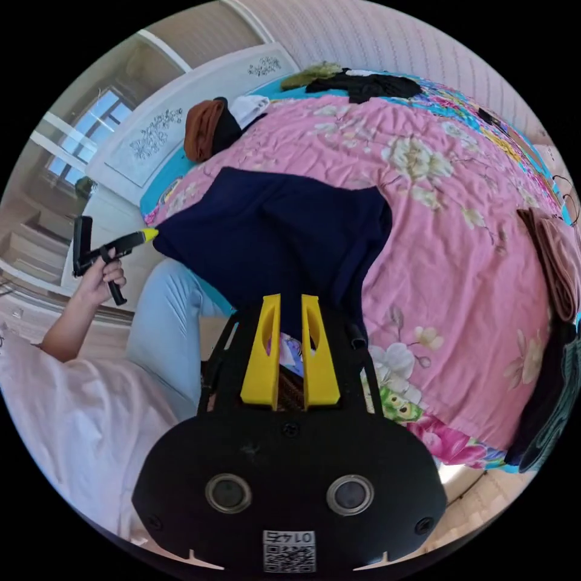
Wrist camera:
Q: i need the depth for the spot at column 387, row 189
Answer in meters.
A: 0.215 meters
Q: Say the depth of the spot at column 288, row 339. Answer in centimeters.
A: 23.7 centimeters
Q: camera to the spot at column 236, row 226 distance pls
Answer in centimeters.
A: 26.9 centimeters
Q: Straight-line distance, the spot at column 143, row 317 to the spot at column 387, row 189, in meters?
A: 0.545 meters
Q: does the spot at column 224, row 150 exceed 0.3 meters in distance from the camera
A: yes
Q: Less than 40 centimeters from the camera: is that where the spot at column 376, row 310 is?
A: yes
